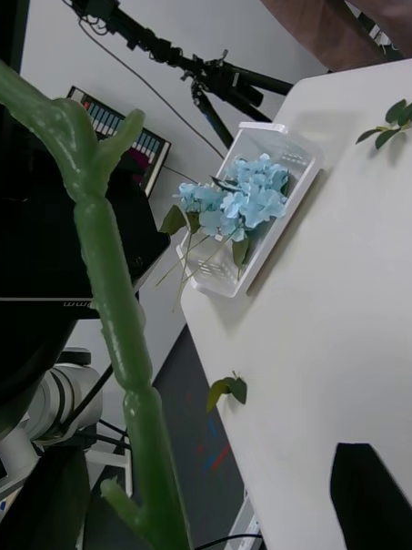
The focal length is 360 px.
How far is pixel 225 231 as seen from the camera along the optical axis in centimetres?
81.2

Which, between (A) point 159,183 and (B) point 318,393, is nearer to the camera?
(B) point 318,393

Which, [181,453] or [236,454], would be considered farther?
[181,453]

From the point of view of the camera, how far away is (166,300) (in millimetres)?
2809

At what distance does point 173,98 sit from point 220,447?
6.851ft

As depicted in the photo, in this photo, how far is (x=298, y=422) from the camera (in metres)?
0.528

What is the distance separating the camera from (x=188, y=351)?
2762 mm

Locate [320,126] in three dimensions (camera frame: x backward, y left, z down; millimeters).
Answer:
(-783, -250, -325)

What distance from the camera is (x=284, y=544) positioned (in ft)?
1.548

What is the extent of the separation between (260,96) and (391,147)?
70.4cm

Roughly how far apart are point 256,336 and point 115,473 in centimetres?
302.7

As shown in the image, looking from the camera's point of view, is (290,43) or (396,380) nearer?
(396,380)

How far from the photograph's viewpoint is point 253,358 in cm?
68.9

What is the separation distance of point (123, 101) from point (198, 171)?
631mm

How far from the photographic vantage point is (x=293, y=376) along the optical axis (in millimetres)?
575

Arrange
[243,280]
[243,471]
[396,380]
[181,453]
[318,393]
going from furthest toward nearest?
[181,453]
[243,280]
[243,471]
[318,393]
[396,380]

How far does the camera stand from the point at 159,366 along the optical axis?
307.6 centimetres

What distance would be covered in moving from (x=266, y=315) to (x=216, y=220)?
24.9 cm

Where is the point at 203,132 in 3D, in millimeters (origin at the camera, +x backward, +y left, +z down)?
(-2351, 18, -936)

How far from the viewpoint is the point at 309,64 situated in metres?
2.445

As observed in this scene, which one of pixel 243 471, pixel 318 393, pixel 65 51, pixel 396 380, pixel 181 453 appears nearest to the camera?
pixel 396 380

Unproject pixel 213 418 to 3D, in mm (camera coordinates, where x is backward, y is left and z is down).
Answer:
(-2127, -43, 858)

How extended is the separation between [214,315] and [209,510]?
57.75 inches
